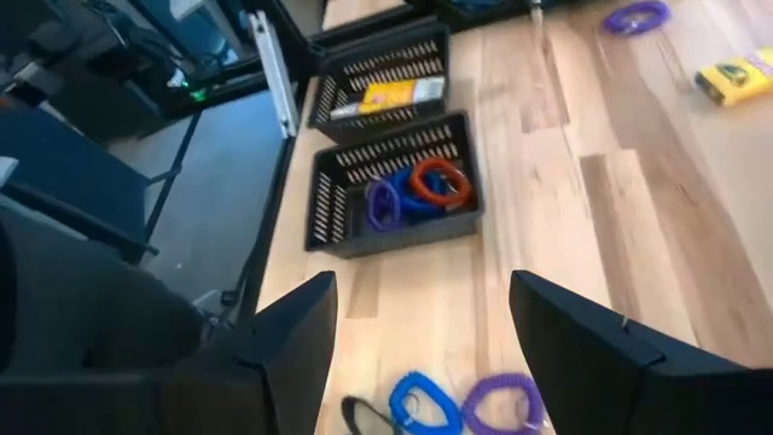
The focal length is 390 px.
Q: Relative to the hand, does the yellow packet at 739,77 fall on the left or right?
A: right
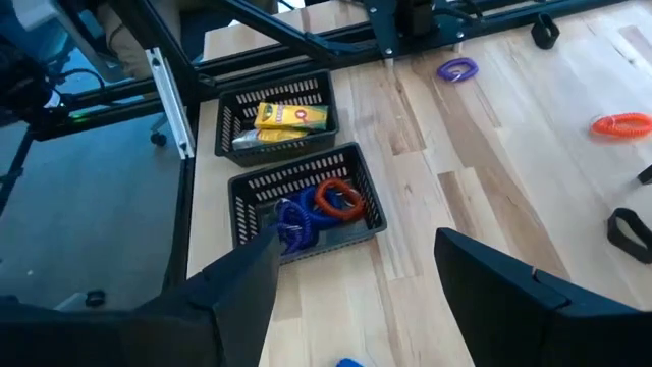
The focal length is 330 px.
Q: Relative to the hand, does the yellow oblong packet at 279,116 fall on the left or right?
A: left
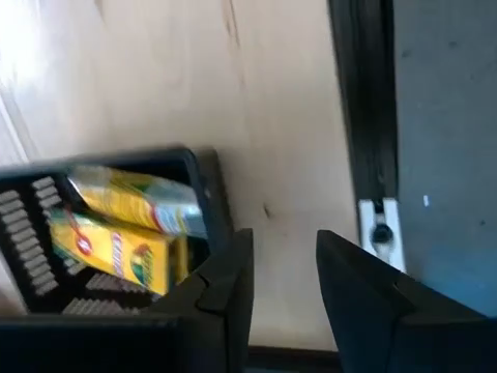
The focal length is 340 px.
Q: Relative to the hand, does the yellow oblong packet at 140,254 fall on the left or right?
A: left
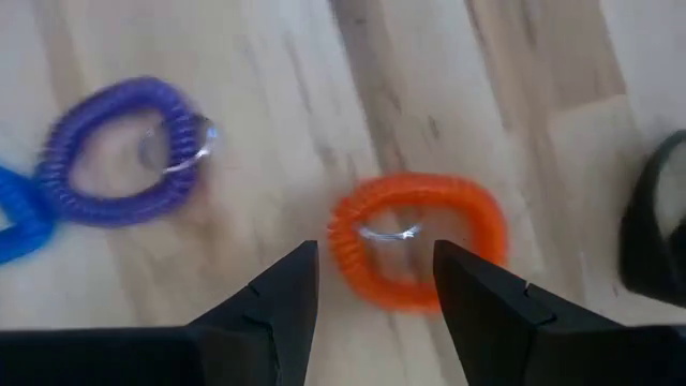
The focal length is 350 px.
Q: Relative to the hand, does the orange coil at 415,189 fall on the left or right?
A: right
